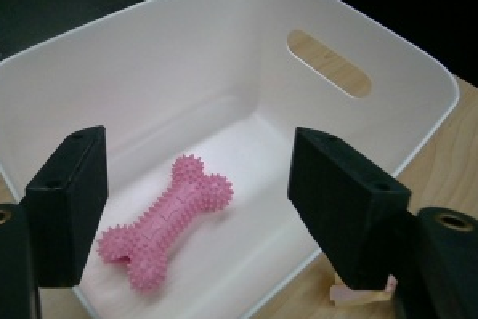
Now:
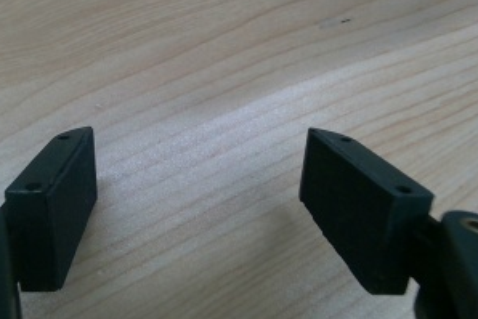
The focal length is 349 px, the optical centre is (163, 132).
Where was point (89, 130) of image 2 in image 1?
on the gripper
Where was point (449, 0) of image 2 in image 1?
out of view
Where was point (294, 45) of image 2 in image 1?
out of view
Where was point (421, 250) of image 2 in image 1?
on the gripper
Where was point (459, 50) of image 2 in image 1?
out of view
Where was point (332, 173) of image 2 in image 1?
on the gripper
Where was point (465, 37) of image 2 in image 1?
out of view
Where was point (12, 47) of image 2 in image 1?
out of view
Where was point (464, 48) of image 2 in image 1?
out of view
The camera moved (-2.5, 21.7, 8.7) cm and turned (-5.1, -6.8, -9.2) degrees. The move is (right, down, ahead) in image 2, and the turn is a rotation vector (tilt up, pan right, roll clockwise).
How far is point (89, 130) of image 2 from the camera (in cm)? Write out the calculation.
In image 1: it moves with the camera, so can't triangulate
Depth by eye ≈ 8.8 cm
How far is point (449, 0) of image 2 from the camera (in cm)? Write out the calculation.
In image 1: out of view, so can't triangulate
Depth by eye ≈ 16.9 cm
